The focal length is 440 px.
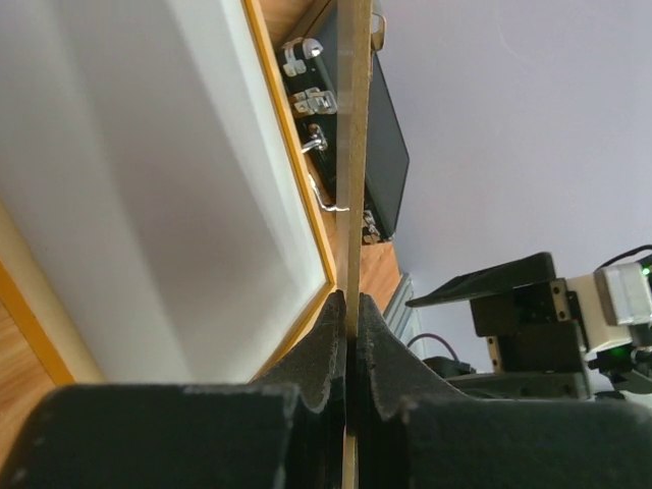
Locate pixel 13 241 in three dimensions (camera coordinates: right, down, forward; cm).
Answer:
(-16.7, -0.1, 24.6)

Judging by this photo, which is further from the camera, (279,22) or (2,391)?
(279,22)

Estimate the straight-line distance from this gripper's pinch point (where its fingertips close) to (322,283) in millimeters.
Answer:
399

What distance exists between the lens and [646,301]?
295mm

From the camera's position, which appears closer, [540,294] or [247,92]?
[540,294]

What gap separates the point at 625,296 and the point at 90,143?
383 millimetres

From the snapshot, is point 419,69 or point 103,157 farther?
point 419,69

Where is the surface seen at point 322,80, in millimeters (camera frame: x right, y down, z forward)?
(-3, -177, 479)

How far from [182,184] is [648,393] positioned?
18.84 inches

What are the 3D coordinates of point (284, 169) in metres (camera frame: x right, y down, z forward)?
(-0.046, -0.084, 0.502)

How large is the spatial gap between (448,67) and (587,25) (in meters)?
0.214

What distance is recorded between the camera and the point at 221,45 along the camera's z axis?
0.421 metres

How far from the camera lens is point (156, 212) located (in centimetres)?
33.8

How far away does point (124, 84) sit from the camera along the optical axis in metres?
0.321

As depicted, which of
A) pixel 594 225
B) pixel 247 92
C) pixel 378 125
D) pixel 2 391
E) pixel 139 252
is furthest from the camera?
pixel 594 225

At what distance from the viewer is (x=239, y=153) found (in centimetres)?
43.3

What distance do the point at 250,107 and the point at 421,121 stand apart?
43.0 cm

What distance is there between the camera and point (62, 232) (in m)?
0.273

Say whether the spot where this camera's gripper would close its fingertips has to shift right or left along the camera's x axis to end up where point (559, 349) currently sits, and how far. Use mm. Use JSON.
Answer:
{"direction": "right", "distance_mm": 179}

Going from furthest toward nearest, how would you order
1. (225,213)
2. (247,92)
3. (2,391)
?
(247,92) > (225,213) > (2,391)

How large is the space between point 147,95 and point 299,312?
0.271 metres

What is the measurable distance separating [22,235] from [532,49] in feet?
2.370

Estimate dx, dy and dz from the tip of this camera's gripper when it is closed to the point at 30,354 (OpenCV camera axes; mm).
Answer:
(-171, 41, 102)

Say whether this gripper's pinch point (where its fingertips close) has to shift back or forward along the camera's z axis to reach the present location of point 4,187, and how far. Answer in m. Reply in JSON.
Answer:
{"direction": "forward", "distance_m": 0.098}

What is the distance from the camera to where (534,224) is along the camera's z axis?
784 mm

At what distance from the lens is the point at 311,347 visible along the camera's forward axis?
94 millimetres

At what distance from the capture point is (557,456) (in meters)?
0.030
